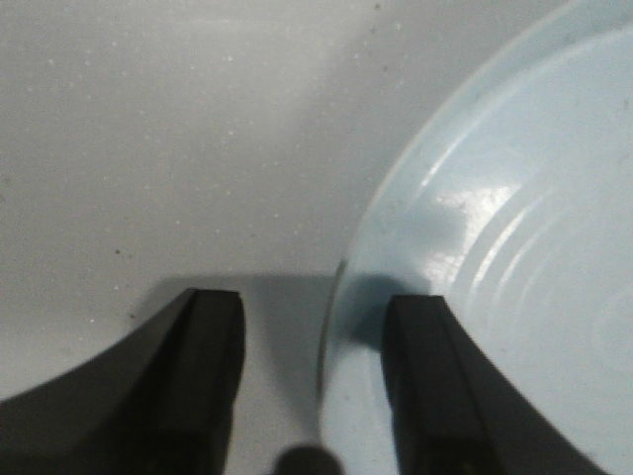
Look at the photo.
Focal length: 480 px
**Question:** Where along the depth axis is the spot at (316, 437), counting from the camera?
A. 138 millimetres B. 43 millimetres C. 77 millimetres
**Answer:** A

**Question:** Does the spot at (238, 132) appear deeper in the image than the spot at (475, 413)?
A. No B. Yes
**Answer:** B

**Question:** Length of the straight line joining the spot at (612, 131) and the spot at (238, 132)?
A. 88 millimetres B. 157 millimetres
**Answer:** A

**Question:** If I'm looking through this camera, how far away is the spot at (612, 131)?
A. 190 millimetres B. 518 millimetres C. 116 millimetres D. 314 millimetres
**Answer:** C

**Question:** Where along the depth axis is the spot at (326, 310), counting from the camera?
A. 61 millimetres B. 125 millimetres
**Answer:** B

